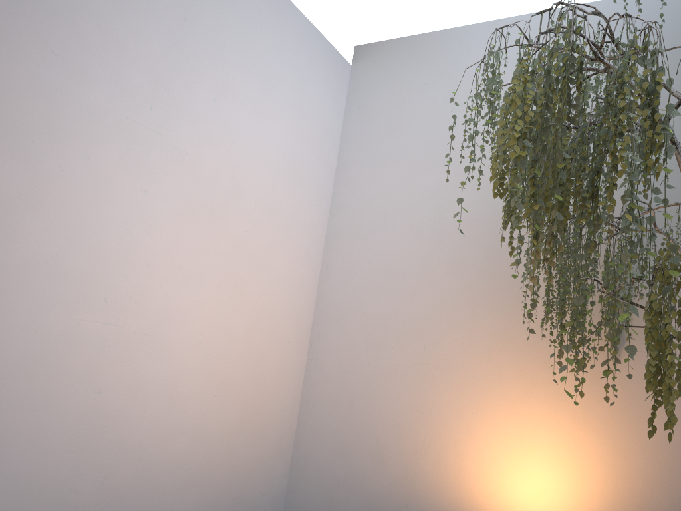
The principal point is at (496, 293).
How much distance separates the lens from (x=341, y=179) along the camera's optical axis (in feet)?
12.3

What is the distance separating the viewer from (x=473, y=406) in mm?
3080

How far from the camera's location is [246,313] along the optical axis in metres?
3.03

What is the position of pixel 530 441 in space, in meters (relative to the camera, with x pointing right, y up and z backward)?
(0.19, -0.78, -2.93)

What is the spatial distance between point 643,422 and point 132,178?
2609 mm

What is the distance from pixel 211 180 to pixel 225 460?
1.44 meters

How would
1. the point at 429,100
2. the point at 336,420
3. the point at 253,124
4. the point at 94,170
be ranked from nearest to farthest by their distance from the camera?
the point at 94,170
the point at 253,124
the point at 336,420
the point at 429,100

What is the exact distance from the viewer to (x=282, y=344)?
3301 millimetres

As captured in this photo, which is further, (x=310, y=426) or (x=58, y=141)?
(x=310, y=426)

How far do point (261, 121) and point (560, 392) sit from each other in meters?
2.25

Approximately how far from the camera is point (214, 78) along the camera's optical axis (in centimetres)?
282

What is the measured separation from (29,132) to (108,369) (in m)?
0.95

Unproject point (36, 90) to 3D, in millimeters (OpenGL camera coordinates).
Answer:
(-1715, 748, -2060)

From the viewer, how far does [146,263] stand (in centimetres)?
248

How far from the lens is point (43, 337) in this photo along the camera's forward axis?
6.85 feet

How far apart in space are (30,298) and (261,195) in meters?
1.28

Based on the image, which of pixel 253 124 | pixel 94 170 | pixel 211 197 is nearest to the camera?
pixel 94 170

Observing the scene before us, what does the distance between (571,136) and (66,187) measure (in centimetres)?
196

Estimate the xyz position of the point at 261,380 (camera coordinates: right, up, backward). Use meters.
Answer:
(-1.32, -0.49, -3.14)

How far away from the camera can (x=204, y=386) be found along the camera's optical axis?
2.78 meters

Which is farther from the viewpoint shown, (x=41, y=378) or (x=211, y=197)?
(x=211, y=197)

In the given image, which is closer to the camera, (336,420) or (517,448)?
(517,448)

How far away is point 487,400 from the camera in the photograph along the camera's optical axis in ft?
10.0
